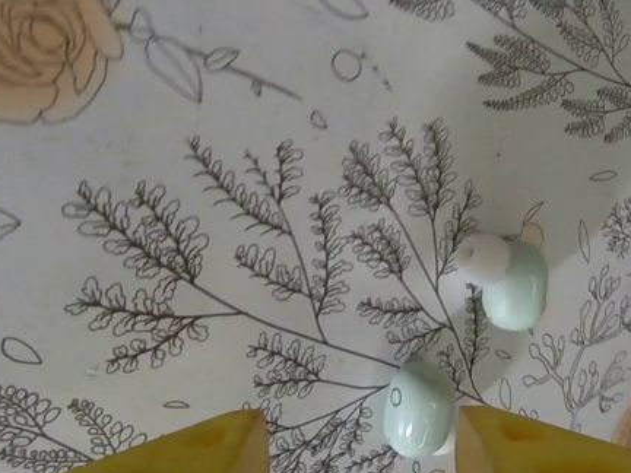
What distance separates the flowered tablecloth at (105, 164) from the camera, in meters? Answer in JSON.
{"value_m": 0.094}

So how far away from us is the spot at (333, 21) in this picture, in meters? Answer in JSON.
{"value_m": 0.104}

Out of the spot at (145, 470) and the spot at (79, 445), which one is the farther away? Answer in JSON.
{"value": "spot at (79, 445)"}

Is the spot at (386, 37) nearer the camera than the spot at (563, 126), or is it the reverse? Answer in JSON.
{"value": "spot at (386, 37)"}

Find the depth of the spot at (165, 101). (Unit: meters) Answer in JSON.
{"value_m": 0.095}

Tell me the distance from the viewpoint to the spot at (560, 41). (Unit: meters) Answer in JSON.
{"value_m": 0.130}

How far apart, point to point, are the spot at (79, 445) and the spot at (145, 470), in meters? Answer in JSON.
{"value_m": 0.038}

